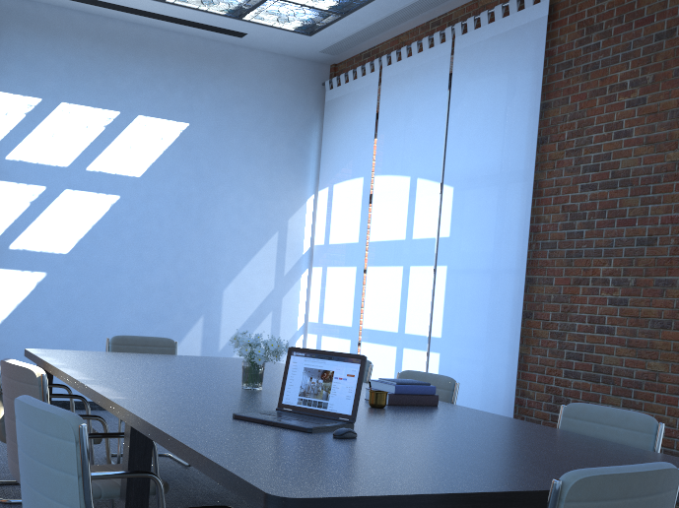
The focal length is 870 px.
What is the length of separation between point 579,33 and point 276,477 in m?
5.12

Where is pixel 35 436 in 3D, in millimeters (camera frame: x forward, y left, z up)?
(2503, 888, -533)

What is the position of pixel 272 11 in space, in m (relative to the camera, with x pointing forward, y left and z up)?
(8.55, 0.64, 2.29)

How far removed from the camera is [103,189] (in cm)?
900

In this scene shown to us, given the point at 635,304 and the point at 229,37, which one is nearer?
the point at 635,304

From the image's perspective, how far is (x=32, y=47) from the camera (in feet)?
28.6

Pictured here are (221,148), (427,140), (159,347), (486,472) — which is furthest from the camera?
(221,148)

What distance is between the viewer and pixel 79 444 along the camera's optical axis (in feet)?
7.68

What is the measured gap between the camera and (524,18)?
6953 millimetres

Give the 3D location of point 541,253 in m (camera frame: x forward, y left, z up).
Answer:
(6.58, -1.51, 0.00)

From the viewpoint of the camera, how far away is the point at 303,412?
11.3ft

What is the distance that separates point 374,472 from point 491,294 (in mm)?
4645

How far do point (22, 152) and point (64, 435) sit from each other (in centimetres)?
687

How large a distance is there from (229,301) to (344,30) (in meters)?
3.09

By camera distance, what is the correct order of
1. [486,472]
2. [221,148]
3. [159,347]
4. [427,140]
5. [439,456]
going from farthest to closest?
[221,148], [427,140], [159,347], [439,456], [486,472]

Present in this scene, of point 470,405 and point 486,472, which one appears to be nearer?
point 486,472

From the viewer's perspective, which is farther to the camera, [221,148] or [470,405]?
[221,148]

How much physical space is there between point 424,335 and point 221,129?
343 centimetres

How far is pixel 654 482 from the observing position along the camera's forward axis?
7.36 ft

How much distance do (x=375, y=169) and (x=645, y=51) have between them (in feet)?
11.2

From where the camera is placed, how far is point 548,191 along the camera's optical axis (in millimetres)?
6589

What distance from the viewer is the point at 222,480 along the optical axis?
232 cm

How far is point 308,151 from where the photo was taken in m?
10.1
